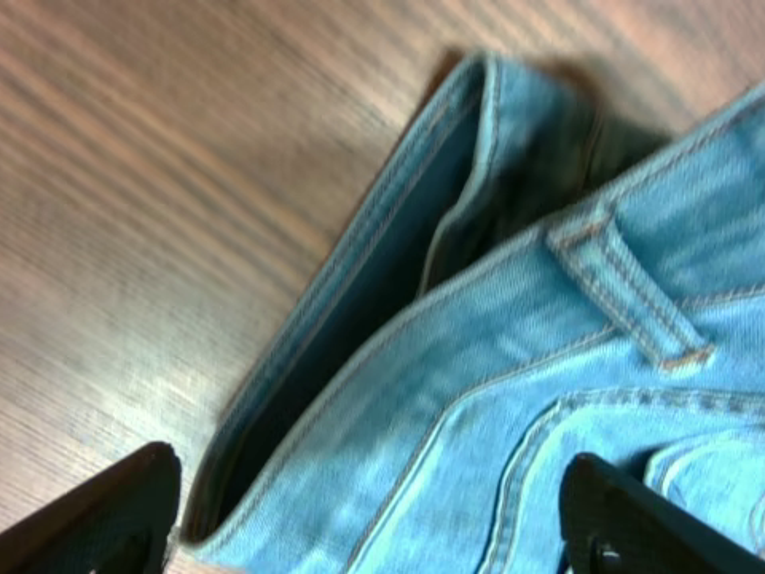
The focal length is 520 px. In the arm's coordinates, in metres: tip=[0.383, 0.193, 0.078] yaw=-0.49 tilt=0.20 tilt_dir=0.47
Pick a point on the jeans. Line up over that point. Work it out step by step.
Jeans: at (593, 289)
Where the gripper would land: (344, 319)
Error right in the picture ~ 0.056 m
Error up in the picture ~ 0.025 m
Picture right, in the arm's axes = (cos(yaw), sin(yaw)) = (cos(-0.49), sin(-0.49)) = (0.882, -0.471)
Picture up, in the arm's axes = (-sin(yaw), cos(yaw)) = (0.471, 0.882)
Move = error right * picture right + error up * picture up = 0.056 * (0.882, -0.471) + 0.025 * (0.471, 0.882) = (0.061, -0.004) m
Goal = tip + move = (0.383, 0.193) + (0.061, -0.004) = (0.444, 0.189) m
Distance to move = sqrt(0.061**2 + (-0.004)**2) = 0.061 m
Already lined up (within 0.02 m)? 0.061 >= 0.02, so no
